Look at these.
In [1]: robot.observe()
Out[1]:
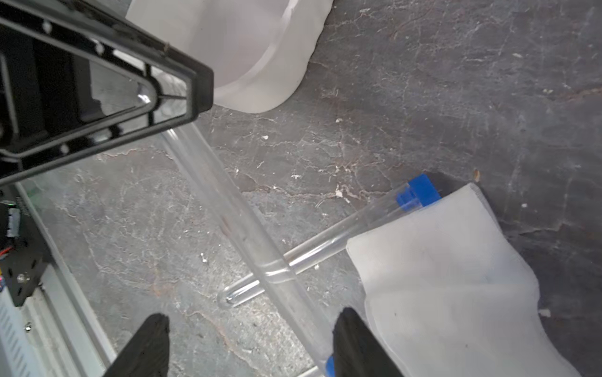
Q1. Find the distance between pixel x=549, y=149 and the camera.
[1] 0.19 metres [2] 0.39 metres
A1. 1

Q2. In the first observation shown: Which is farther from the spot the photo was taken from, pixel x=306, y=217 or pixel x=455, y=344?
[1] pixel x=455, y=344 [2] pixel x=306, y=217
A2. 2

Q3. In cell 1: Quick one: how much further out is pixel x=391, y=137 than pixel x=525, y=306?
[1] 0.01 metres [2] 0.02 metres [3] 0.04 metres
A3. 3

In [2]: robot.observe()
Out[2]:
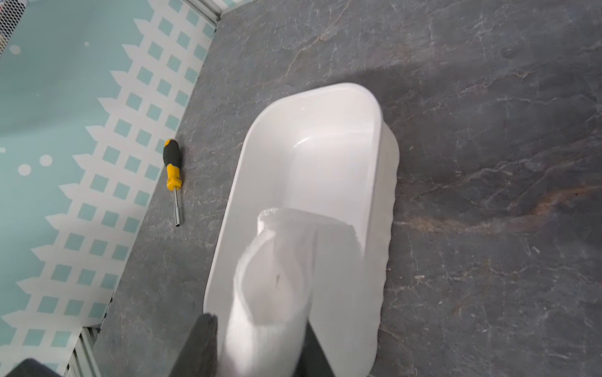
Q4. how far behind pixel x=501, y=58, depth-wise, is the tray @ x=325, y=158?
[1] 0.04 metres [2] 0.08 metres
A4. 2

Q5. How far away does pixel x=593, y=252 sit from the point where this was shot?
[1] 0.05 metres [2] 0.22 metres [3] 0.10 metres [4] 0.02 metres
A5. 2

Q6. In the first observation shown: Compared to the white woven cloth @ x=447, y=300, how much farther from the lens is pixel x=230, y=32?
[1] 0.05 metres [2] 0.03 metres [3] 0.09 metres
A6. 3

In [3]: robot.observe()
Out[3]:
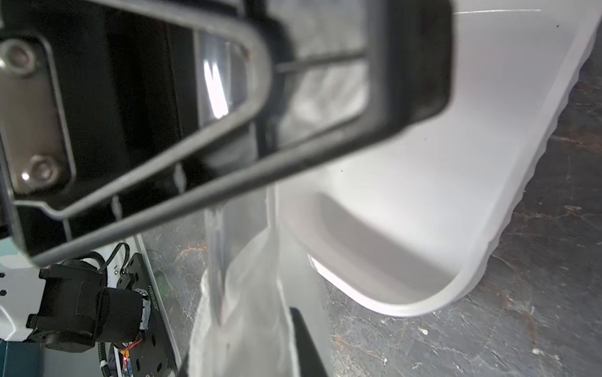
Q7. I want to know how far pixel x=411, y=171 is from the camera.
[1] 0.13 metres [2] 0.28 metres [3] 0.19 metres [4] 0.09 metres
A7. 2

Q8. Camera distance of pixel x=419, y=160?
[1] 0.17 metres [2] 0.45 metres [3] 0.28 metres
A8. 3

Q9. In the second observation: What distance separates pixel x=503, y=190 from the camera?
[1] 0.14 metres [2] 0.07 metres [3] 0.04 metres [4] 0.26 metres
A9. 4

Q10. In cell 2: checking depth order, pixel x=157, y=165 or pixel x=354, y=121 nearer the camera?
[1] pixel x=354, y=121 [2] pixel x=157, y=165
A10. 1

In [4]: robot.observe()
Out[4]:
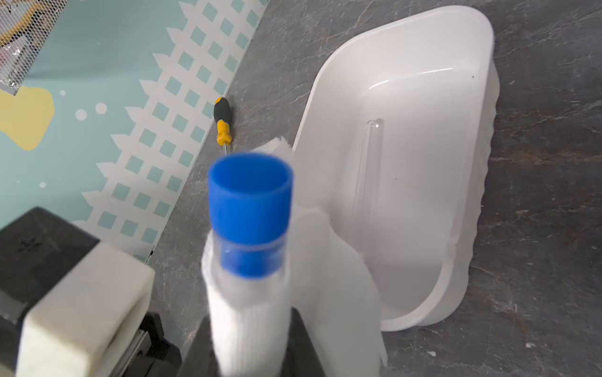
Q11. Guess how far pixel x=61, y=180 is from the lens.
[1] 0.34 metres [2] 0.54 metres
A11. 2

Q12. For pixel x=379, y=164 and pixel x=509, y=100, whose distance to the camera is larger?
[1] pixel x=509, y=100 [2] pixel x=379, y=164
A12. 2

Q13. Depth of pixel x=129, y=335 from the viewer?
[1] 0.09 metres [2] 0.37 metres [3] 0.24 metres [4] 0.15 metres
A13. 1

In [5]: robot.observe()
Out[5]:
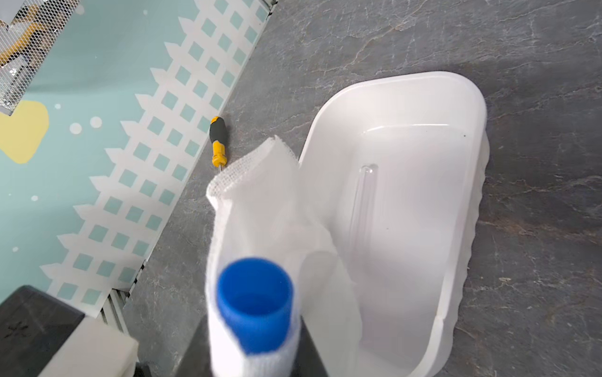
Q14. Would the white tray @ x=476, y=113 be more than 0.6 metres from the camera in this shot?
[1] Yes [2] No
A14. 2

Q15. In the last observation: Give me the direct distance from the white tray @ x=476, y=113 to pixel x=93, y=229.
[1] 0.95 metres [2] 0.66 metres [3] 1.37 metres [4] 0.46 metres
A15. 2

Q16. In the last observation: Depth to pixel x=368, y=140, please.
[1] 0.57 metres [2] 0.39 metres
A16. 2

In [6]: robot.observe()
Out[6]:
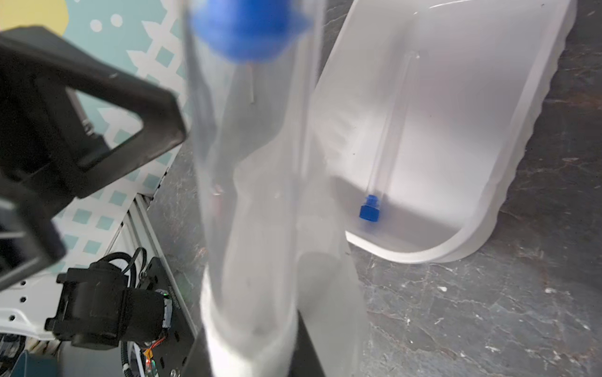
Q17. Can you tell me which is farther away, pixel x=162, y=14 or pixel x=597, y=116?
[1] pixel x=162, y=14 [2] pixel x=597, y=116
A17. 1

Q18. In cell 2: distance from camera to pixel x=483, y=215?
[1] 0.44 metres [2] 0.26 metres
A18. 2

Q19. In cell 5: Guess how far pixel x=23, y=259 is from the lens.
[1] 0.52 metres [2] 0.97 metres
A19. 1

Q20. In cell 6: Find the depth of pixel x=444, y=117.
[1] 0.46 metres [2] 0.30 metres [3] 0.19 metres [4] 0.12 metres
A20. 2

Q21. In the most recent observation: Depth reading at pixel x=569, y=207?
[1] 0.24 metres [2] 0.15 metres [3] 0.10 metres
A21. 1

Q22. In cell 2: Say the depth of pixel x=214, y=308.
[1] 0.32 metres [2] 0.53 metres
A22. 1

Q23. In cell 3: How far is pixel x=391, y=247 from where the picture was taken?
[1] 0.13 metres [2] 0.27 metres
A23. 2

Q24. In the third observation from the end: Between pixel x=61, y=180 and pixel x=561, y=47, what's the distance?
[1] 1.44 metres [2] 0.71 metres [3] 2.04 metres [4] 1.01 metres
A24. 2

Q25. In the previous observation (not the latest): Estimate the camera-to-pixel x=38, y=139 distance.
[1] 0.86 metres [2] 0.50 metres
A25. 2

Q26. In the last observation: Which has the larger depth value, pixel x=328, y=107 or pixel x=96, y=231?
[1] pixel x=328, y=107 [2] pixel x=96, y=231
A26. 2

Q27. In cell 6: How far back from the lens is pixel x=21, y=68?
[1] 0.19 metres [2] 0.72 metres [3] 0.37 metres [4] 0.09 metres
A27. 4

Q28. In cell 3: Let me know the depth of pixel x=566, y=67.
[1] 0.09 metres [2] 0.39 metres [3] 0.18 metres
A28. 3

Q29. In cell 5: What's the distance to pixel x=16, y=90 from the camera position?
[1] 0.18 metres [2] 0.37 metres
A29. 2

